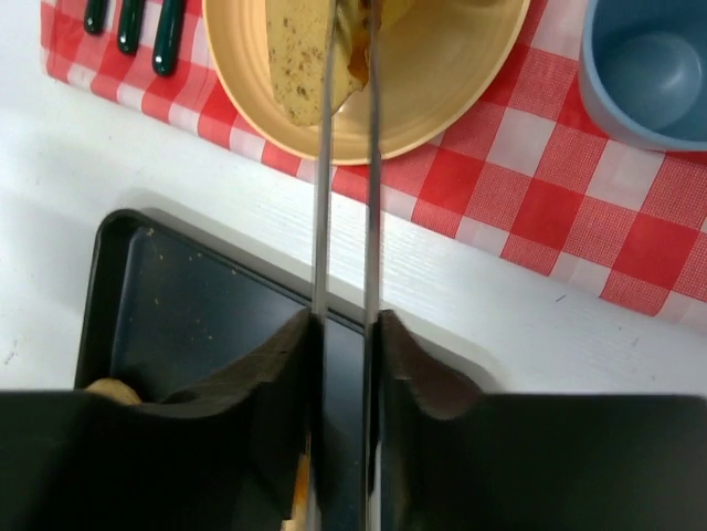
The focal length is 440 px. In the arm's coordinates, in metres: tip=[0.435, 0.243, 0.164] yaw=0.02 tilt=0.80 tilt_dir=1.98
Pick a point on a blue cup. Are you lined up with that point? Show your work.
Blue cup: at (652, 66)
Going straight down, the gripper lands at: (437, 262)
Gap right in the picture ≈ 0.110 m
Gap up in the picture ≈ 0.107 m
Picture right, in the arm's axes = (cos(yaw), sin(yaw)) = (cos(0.02), sin(0.02)) = (1.000, 0.020)
Picture up, in the arm's axes = (-sin(yaw), cos(yaw)) = (-0.020, 1.000)
Move = gap right × picture right + gap up × picture up = 0.110 × (1.000, 0.020) + 0.107 × (-0.020, 1.000) = (0.108, 0.109) m
New position = tip + move = (0.435, 0.243) + (0.108, 0.109) = (0.543, 0.352) m
Distance to move = √(0.108² + 0.109²) = 0.153 m
Lined up (within 0.02 m)? 0.153 ≥ 0.02, so no
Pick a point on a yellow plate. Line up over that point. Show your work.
Yellow plate: at (442, 77)
Going straight down, the gripper lands at: (437, 262)
Gap right in the picture ≈ 0.004 m
Gap up in the picture ≈ 0.109 m
Picture right, in the arm's axes = (cos(yaw), sin(yaw)) = (cos(0.02), sin(0.02)) = (1.000, 0.020)
Picture up, in the arm's axes = (-sin(yaw), cos(yaw)) = (-0.020, 1.000)
Move = gap right × picture right + gap up × picture up = 0.004 × (1.000, 0.020) + 0.109 × (-0.020, 1.000) = (0.002, 0.109) m
New position = tip + move = (0.435, 0.243) + (0.002, 0.109) = (0.437, 0.352) m
Distance to move = √(0.002² + 0.109²) = 0.109 m
Lined up already (within 0.02 m)? 0.109 ≥ 0.02, so no
